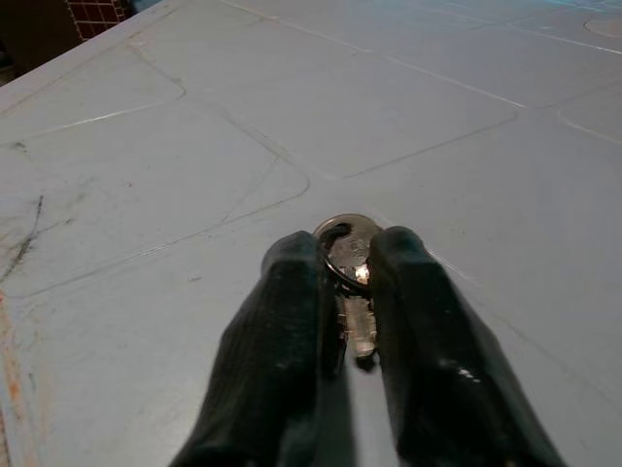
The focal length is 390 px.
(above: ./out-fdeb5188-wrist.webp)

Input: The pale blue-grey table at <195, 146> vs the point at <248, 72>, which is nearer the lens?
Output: the pale blue-grey table at <195, 146>
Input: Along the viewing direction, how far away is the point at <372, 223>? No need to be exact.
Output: 127mm
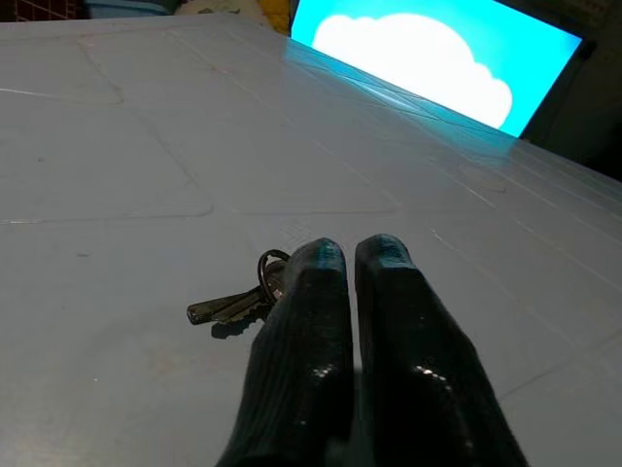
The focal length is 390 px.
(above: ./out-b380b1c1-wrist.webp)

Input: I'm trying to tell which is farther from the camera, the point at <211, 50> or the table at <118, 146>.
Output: the point at <211, 50>
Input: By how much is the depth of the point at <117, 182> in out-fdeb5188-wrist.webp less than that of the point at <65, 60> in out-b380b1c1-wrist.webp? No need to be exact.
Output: 98mm
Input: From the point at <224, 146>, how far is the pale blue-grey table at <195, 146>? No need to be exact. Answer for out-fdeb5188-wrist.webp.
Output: 13mm
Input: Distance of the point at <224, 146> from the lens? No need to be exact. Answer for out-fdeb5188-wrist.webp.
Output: 168mm
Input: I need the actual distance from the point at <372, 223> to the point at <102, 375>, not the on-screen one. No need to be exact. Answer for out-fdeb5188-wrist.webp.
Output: 86mm
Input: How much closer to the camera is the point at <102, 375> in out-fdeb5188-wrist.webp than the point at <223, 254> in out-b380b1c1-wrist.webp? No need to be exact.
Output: 55mm
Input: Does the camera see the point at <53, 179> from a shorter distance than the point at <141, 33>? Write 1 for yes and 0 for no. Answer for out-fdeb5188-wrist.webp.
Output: 1
